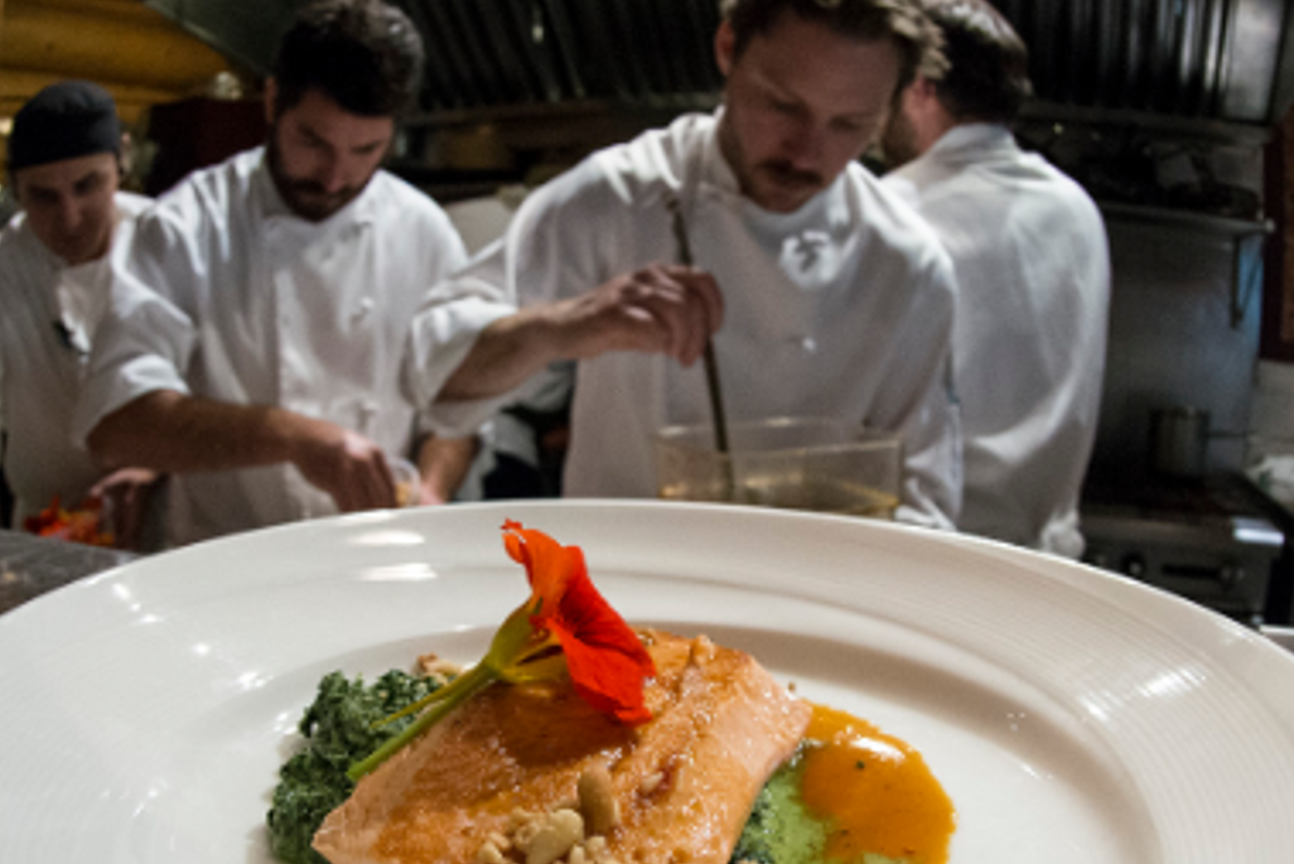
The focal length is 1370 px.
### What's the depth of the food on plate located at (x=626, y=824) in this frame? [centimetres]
Roughly 27.8 cm from the viewpoint.

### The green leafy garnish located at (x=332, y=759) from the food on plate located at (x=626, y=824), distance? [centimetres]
Roughly 6.7 cm.

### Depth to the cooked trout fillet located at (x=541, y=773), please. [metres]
The depth is 0.287 m.

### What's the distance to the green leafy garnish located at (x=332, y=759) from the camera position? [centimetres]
The depth is 29.5 cm.

